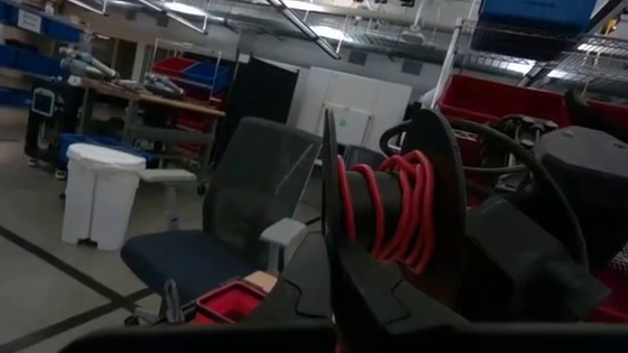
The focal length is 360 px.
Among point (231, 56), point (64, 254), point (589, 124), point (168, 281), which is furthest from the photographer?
point (231, 56)

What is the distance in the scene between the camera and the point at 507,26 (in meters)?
1.59

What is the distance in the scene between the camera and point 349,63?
5.09 meters

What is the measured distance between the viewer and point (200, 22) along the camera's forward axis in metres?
5.40

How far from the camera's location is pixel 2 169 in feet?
10.11

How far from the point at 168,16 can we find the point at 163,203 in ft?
11.29

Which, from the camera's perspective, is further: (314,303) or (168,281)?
(168,281)

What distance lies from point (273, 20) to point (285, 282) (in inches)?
216.10

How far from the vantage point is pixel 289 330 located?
3.5cm

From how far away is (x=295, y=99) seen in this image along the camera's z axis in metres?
5.01

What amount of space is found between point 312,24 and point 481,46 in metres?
3.46

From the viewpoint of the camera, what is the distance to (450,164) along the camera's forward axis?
121 millimetres

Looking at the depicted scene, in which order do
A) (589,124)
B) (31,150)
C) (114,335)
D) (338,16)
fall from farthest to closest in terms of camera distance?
(338,16), (31,150), (589,124), (114,335)

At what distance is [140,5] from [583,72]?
18.401ft

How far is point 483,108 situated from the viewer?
1789 mm

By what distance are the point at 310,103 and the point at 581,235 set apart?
485.7cm

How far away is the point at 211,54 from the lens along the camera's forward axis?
16.893ft

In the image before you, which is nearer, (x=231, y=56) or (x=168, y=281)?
(x=168, y=281)

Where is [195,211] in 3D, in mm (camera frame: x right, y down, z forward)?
(-1044, 308, 3163)

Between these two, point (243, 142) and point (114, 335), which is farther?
point (243, 142)

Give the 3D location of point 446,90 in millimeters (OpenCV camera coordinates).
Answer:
(638, -414, 1775)

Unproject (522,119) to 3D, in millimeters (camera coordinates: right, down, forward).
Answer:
(255, -70, 454)

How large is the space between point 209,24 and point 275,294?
603.4 centimetres
